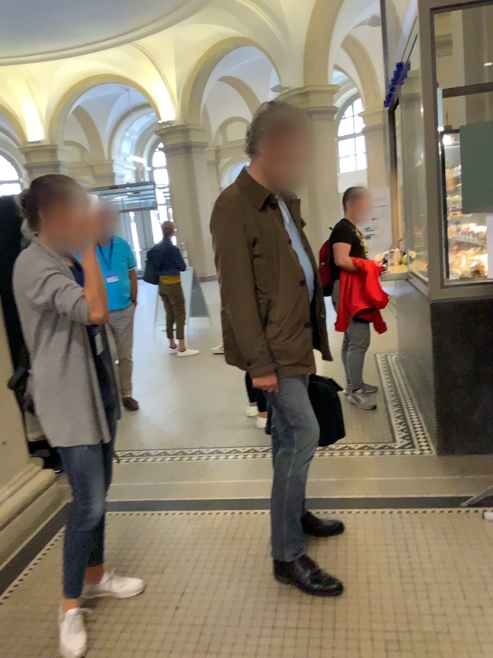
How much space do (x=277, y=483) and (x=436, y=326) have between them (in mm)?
1483

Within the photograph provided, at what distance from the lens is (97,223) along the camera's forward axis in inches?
75.2

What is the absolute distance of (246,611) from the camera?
6.94 ft

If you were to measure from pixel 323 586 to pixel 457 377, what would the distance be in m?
1.54

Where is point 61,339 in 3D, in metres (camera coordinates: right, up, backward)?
(-0.66, -0.04, -1.94)

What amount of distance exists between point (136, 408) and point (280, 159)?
2.90 meters

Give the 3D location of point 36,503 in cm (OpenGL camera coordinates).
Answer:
(-114, -96, -295)

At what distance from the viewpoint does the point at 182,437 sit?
4.02 meters

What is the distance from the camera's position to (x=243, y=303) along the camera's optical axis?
7.02 ft

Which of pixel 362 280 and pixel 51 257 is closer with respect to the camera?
pixel 51 257

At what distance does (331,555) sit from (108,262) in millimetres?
1588

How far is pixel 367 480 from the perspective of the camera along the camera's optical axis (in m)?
3.04

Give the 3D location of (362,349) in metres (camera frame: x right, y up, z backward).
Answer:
(0.91, -0.18, -4.31)

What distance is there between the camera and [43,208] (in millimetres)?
1919

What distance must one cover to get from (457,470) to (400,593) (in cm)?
115

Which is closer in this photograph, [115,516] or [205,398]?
[115,516]

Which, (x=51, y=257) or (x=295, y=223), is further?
(x=295, y=223)

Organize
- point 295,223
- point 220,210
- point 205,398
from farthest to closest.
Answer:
point 205,398 → point 295,223 → point 220,210

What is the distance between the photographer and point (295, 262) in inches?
86.7

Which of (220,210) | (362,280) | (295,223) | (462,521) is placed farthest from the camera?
(362,280)

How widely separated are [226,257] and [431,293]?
149cm

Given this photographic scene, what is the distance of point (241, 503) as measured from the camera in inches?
114

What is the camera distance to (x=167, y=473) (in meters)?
3.41
